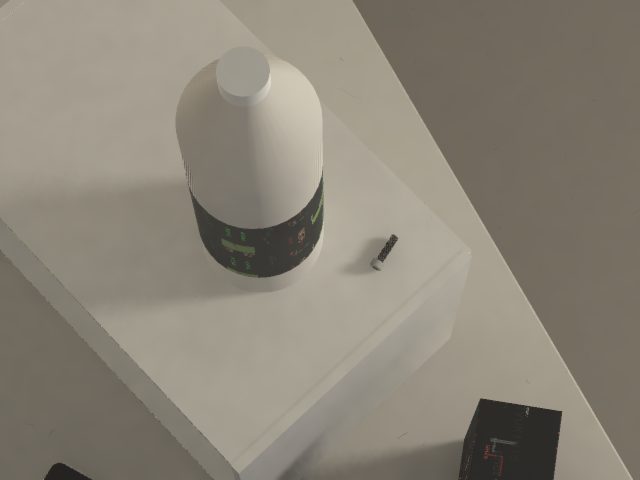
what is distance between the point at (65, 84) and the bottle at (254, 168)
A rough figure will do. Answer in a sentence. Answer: distance from the point at (65, 84) to the bottle at (254, 168) is roughly 0.3 m
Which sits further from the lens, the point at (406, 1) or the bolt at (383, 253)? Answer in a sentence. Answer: When the bolt at (383, 253) and the point at (406, 1) are compared by camera distance, the farther is the point at (406, 1).
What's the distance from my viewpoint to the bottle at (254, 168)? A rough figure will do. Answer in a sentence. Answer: The bottle at (254, 168) is at a depth of 1.1 m.
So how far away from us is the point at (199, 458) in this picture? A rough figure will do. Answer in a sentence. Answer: As far as I can tell, the point at (199, 458) is 1.5 m from the camera.
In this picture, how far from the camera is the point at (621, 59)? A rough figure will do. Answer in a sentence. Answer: The point at (621, 59) has a depth from the camera of 2.5 m.
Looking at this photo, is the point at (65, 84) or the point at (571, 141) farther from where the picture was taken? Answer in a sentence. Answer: Of the two, the point at (65, 84) and the point at (571, 141), the farther is the point at (571, 141).
